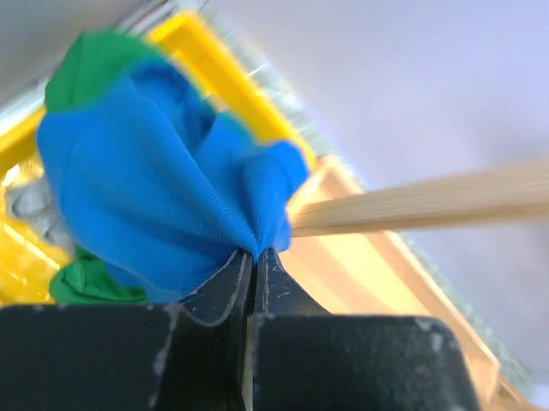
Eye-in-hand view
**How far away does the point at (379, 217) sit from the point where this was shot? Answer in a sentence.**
The point at (379, 217) lies at roughly 30.5cm from the camera.

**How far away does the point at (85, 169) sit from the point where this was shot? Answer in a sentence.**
The point at (85, 169) lies at roughly 18.0cm from the camera.

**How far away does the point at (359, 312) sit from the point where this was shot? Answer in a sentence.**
The point at (359, 312) lies at roughly 54.8cm from the camera.

